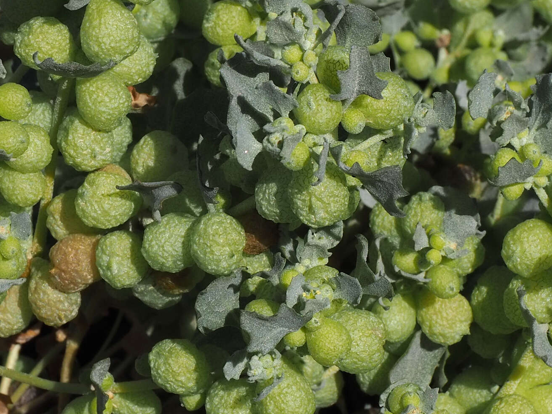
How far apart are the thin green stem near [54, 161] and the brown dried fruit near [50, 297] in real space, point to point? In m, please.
0.015 m
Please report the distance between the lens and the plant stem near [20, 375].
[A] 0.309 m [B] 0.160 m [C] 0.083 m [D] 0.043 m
B
